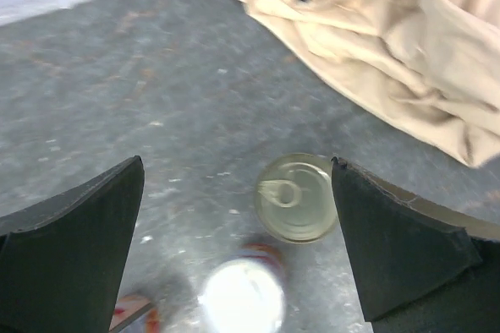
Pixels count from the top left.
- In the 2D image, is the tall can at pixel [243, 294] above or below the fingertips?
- In the 2D image, the tall can at pixel [243, 294] is below the fingertips.
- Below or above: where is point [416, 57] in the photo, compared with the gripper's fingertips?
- In the photo, point [416, 57] is above the gripper's fingertips.
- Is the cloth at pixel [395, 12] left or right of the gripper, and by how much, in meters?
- Something like 0.177 m right.
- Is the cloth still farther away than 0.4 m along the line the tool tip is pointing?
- no
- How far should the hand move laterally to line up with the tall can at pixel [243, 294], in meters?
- About 0.004 m right, I think.
